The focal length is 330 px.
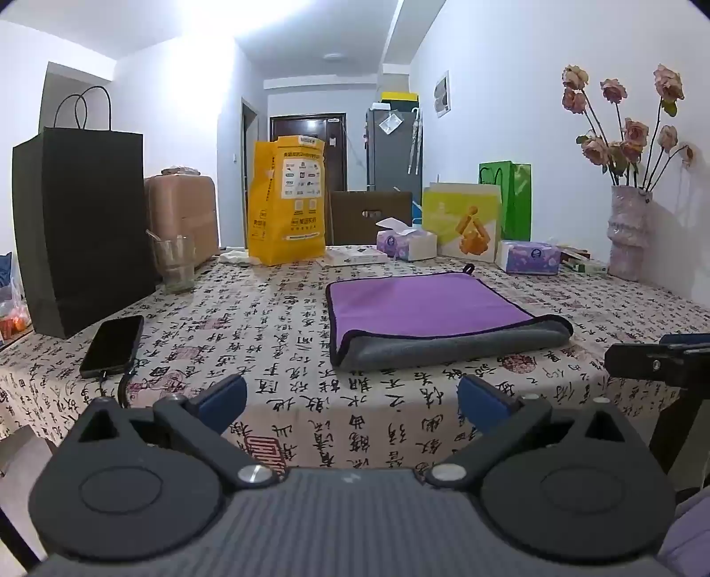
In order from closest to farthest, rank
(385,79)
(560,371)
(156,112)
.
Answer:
(560,371)
(156,112)
(385,79)

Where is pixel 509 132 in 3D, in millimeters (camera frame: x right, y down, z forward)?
(793, -835, 1405)

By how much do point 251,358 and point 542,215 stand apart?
4.408ft

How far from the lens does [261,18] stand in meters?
2.315

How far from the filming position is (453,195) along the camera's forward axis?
0.803m

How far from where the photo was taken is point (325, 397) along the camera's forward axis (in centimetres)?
28.1

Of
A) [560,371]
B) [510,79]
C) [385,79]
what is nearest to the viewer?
[560,371]

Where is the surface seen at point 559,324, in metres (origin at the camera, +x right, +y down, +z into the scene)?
(0.257, 0.035, 0.356)

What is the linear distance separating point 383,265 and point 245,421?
546 millimetres

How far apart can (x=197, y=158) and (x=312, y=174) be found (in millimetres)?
2520

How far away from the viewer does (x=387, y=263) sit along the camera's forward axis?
30.81 inches

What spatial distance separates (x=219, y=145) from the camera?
2.762 meters

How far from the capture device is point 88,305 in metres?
0.409

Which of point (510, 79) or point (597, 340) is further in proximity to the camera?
point (510, 79)

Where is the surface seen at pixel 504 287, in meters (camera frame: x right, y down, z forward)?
(0.287, -0.016, 0.588)

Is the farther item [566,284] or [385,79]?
[385,79]

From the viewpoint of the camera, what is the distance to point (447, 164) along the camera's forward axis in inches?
98.31

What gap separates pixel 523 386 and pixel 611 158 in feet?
2.381

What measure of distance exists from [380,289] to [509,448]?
1.668 feet

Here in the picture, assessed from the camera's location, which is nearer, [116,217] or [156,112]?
[116,217]

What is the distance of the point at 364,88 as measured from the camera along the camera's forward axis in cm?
435.1

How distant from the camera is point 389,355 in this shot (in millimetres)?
326

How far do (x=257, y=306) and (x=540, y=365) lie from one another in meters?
0.403
